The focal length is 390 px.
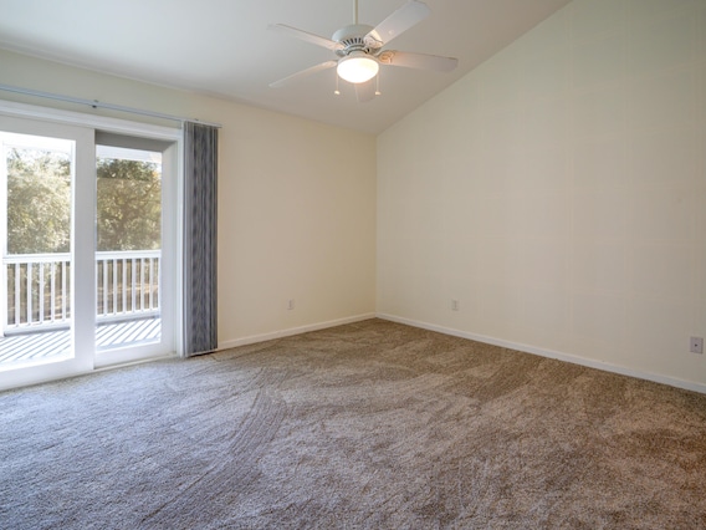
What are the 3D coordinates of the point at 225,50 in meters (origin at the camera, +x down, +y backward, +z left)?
(-1.85, -3.28, 1.10)

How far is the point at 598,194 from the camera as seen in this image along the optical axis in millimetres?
3668

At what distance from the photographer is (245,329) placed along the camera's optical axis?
433cm

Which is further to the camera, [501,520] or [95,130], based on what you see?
[95,130]

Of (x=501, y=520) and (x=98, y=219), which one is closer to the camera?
(x=501, y=520)

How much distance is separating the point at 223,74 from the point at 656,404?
4513 mm

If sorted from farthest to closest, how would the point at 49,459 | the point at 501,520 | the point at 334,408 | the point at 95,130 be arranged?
the point at 95,130 → the point at 334,408 → the point at 49,459 → the point at 501,520

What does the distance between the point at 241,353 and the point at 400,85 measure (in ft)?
11.3

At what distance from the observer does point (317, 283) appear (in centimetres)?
506

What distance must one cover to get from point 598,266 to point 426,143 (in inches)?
97.2

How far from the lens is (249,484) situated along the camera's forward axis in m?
1.93

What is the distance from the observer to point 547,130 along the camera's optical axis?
3986 millimetres

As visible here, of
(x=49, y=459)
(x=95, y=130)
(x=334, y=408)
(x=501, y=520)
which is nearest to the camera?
(x=501, y=520)

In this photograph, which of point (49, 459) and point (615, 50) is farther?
point (615, 50)

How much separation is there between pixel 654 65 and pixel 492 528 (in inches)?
149

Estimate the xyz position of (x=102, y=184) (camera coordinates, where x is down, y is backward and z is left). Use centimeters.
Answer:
(-74, -346, 231)

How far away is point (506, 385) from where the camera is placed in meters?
3.29

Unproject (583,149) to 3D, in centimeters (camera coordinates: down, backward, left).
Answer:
(-108, -375, -216)

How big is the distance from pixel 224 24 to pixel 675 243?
4024mm

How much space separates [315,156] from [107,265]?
2.85 metres

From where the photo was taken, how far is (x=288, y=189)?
15.3ft

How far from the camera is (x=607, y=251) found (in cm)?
363

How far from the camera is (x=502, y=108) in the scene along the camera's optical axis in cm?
431
